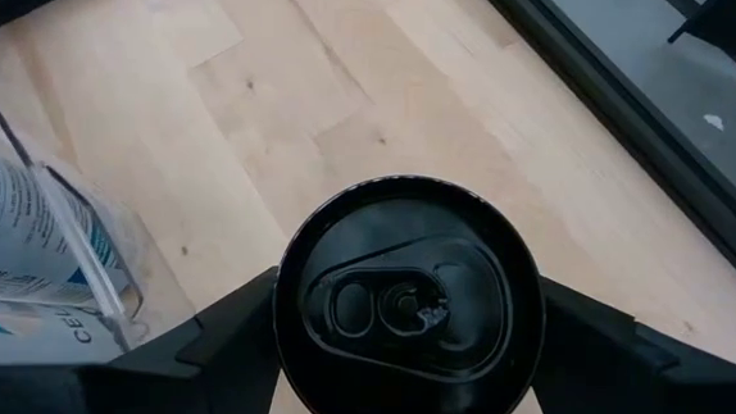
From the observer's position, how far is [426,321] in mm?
78

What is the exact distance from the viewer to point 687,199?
9.57 inches

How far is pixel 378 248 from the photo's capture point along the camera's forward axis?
83 mm

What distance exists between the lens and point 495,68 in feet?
0.91

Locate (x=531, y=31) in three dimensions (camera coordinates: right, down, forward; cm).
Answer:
(11.0, -11.8, 27.9)

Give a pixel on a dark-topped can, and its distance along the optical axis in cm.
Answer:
(405, 301), 7.8 cm

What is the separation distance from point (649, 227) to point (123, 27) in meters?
0.37

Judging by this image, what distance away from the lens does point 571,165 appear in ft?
0.84

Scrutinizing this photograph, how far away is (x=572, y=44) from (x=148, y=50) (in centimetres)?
28.5

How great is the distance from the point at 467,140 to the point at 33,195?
0.22 meters

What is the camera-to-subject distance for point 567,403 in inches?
3.08

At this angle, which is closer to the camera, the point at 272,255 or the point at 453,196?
the point at 453,196

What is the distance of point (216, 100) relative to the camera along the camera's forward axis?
10.77 inches

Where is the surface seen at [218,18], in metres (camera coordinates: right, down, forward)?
(-0.106, -0.134, 0.293)

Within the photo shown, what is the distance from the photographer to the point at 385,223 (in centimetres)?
8.5

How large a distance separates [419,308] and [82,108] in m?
0.29

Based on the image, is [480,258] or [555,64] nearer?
[480,258]

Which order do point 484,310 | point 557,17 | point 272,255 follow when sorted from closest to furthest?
point 484,310
point 272,255
point 557,17
